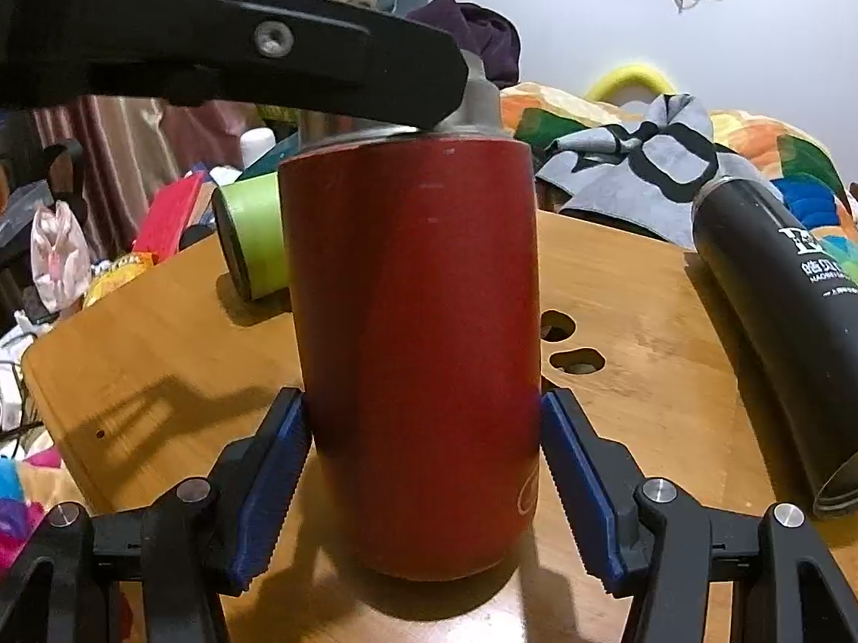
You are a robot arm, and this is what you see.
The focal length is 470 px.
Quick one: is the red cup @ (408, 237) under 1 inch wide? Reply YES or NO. NO
